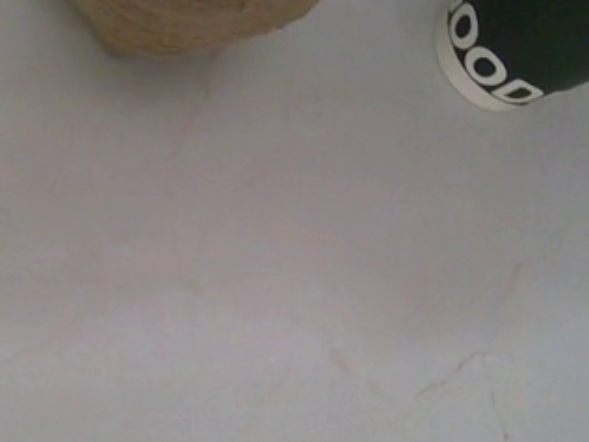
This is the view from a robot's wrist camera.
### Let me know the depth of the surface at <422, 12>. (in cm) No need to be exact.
37cm

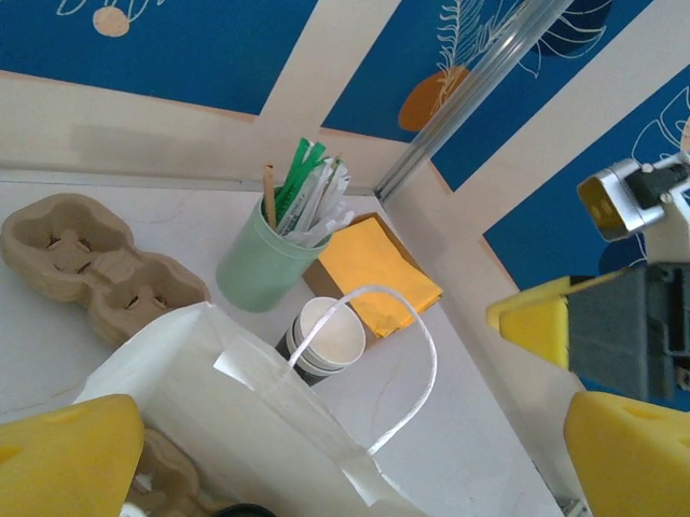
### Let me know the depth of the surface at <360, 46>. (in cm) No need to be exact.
65cm

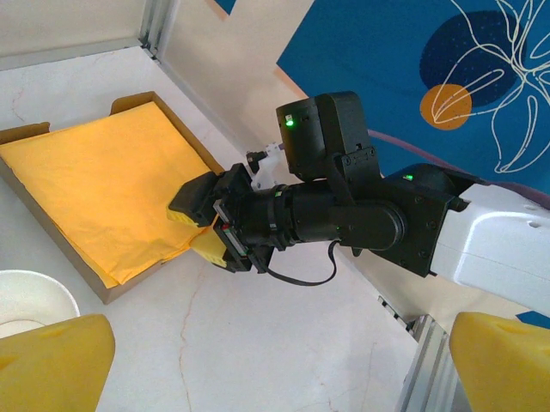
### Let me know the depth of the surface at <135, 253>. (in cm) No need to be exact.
36cm

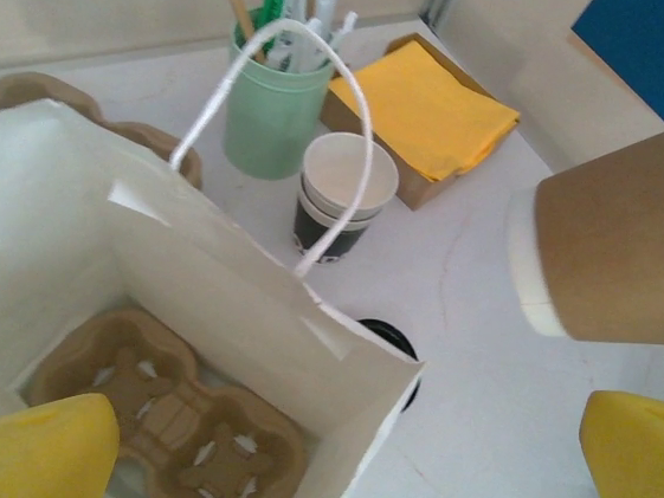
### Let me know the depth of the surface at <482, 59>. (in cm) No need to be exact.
81cm

